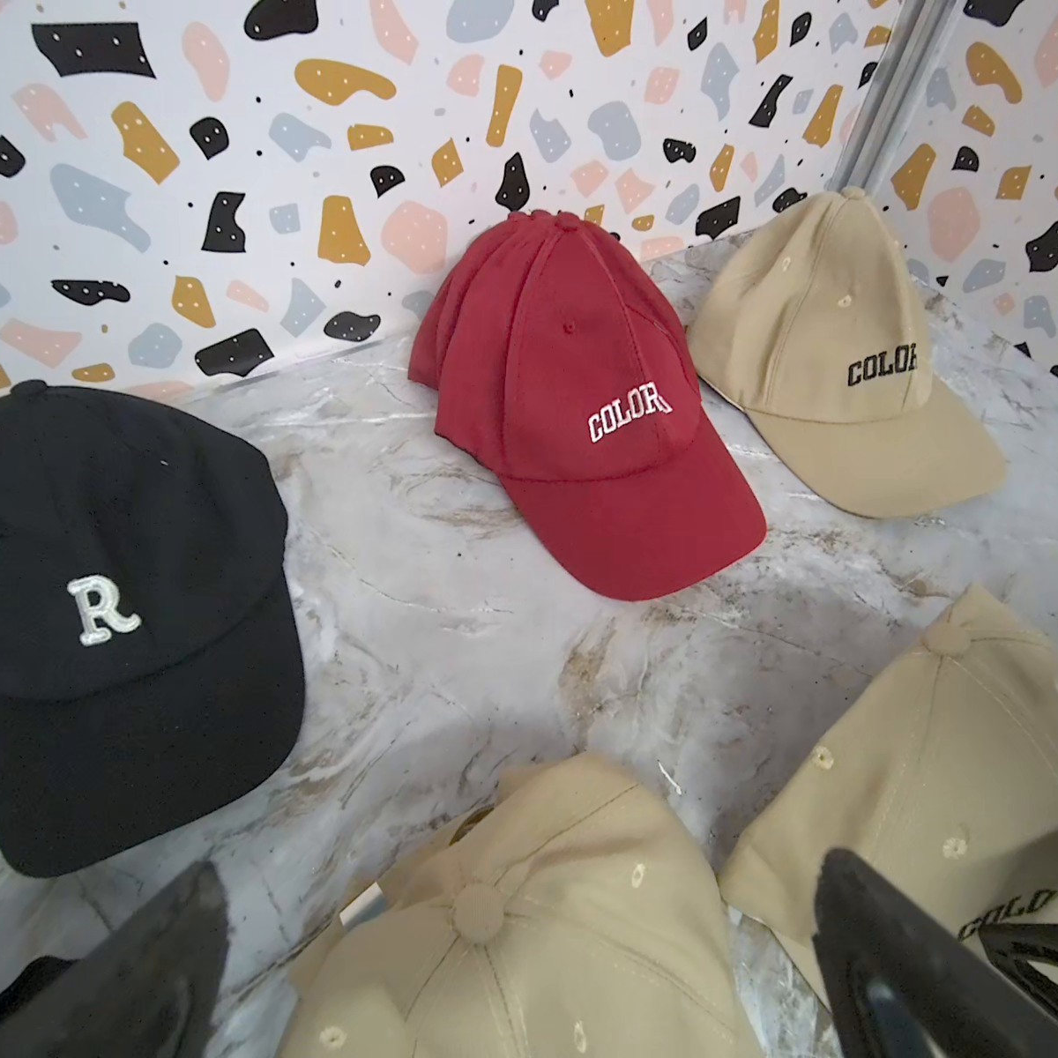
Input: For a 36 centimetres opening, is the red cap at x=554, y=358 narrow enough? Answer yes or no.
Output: Yes.
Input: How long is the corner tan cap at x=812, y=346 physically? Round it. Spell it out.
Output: Twenty-four centimetres.
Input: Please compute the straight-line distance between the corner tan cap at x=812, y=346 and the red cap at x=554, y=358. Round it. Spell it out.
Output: Twenty-one centimetres.
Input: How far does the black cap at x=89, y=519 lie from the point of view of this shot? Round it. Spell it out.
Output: Twenty-nine centimetres.
